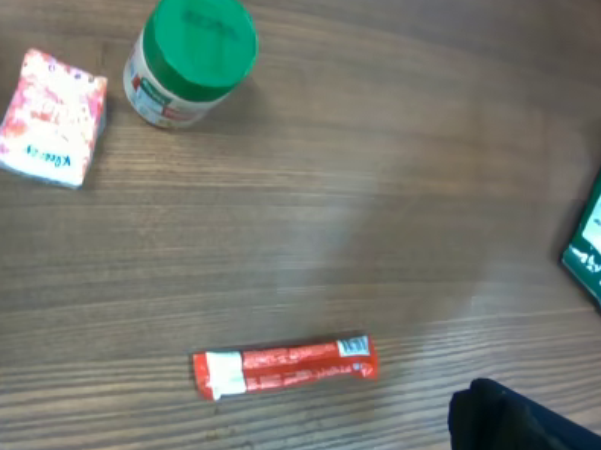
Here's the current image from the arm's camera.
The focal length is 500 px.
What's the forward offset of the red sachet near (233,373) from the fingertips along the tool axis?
roughly 0.198 meters
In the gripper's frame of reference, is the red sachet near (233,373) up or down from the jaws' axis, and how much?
0.172 meters down
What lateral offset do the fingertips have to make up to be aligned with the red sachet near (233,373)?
0.004 meters to the right
